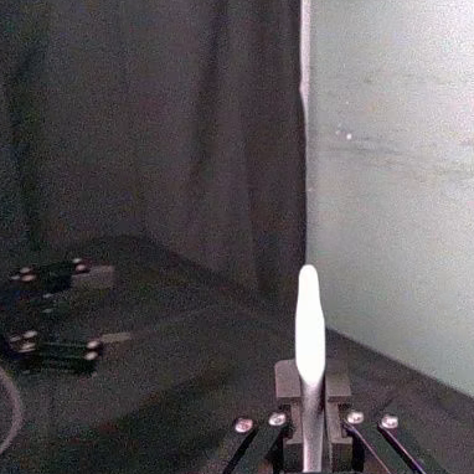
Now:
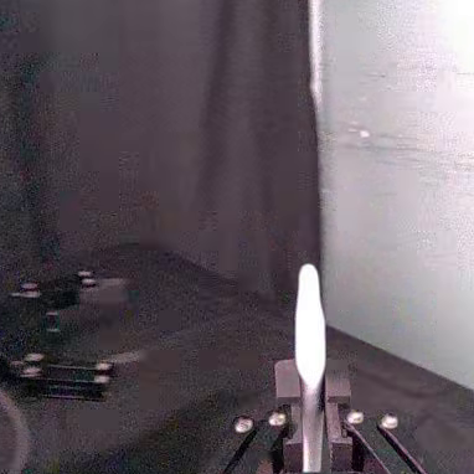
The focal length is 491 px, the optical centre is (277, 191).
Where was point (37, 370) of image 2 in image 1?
[33, 346]
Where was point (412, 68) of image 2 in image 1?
[395, 75]
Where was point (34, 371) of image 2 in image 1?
[30, 347]
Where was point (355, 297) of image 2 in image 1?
[336, 293]
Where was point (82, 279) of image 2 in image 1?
[75, 266]
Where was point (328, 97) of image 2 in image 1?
[315, 99]
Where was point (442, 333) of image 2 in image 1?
[417, 328]
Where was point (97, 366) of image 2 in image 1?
[88, 344]
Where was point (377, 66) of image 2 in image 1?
[363, 71]
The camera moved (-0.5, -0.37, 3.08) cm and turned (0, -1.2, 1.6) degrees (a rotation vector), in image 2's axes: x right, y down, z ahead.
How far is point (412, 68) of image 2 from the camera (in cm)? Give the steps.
Match in image 1: (395, 75)
Lens distortion: small
With the camera's turn undone = (395, 75) rotated by (0, 1.2, -1.6) degrees = (403, 71)
Parallax in x = 403 - 412 = -9 px, too small to triangulate
Depth ≈ 75.0 cm
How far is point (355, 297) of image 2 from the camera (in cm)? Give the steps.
Match in image 1: (336, 293)
Lens distortion: small
With the camera's turn undone = (336, 293) rotated by (0, 1.2, -1.6) degrees = (349, 291)
Parallax in x = 349 - 355 = -6 px, too small to triangulate
Depth ≈ 92.1 cm
